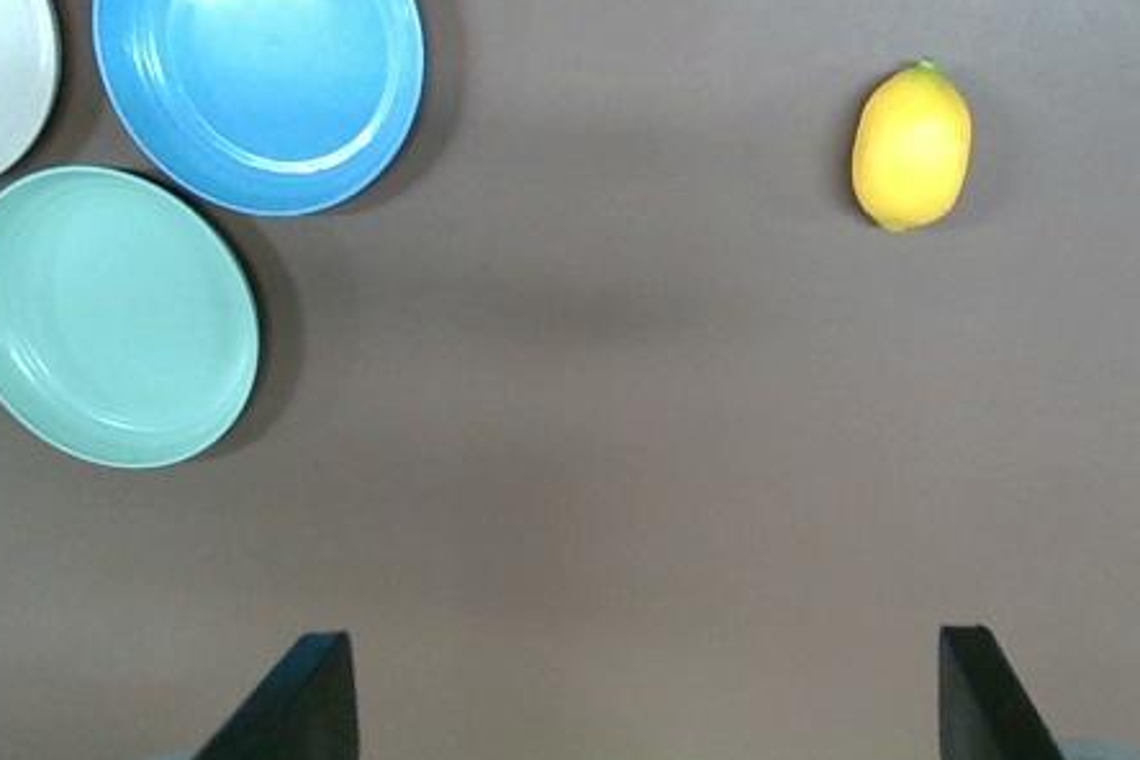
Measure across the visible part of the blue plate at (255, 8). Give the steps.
Physical size ≈ 19.8 cm
Edges: (96, 39), (422, 39)
Size in the image = 422 − 96 = 326 px
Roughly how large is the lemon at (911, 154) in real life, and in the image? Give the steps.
Physical size ≈ 8.5 cm
Edges: (911, 68), (911, 227)
Size in the image = 227 − 68 = 159 px
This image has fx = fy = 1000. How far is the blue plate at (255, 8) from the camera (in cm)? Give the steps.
Distance = focal length × physical size / size in the image = 1000 × 19.8 / 326 = 60.7 cm
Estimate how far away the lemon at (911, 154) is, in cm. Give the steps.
Distance = focal length × physical size / size in the image = 1000 × 8.5 / 159 = 53.5 cm
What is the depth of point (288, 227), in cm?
62.6
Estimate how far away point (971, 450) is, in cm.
61.4
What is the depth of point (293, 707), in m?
0.127
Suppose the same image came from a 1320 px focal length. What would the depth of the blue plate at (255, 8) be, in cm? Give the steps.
Distance = focal length × physical size / size in the image = 1320 × 19.8 / 326 = 80.2 cm
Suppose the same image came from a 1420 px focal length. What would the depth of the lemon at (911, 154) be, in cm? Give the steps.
Distance = focal length × physical size / size in the image = 1420 × 8.5 / 159 = 75.9 cm
